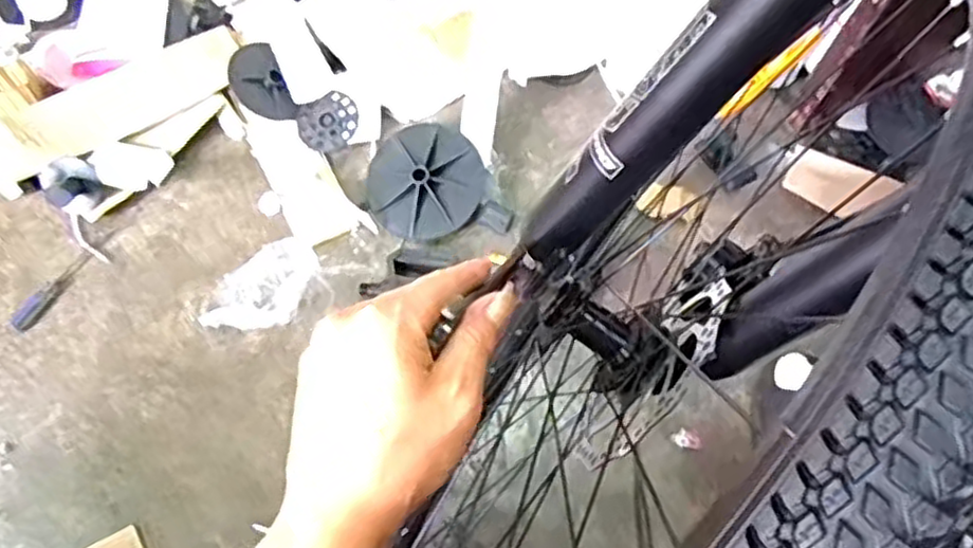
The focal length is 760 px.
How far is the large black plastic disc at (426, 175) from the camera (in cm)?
85.6
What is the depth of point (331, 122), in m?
0.882
